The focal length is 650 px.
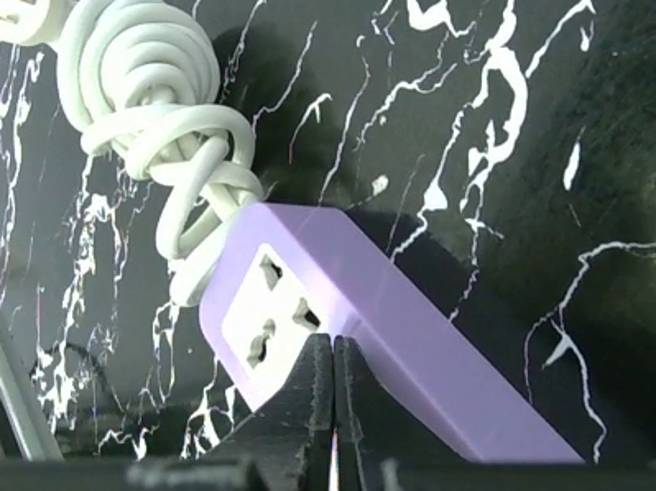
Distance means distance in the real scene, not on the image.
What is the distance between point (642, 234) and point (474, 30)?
0.221ft

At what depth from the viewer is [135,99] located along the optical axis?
221mm

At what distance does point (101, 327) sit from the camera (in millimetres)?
333

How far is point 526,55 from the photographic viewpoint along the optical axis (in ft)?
0.503

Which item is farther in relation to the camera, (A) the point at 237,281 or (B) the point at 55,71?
(B) the point at 55,71

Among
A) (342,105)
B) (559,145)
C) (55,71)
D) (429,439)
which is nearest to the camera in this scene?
(429,439)

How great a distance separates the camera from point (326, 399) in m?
0.108

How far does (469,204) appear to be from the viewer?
0.541 feet

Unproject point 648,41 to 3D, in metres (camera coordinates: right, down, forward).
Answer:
(0.066, -0.042, 0.132)

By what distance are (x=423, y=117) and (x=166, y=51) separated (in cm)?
10.2

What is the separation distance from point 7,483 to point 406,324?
0.396ft

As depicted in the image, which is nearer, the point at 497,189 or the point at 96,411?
the point at 497,189

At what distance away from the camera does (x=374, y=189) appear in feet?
0.624

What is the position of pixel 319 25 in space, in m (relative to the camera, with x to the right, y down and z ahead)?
(-0.003, -0.071, 0.209)

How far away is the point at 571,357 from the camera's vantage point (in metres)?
0.143

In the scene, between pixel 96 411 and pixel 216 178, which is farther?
pixel 96 411

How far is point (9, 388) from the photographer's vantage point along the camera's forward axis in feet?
1.447

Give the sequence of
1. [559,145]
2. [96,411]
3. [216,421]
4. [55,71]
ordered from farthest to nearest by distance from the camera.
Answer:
[55,71]
[96,411]
[216,421]
[559,145]

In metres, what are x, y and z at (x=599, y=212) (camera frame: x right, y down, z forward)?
(0.059, -0.007, 0.139)

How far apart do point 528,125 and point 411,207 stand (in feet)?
0.132

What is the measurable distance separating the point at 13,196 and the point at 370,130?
334 mm

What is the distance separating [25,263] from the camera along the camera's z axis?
1.385ft
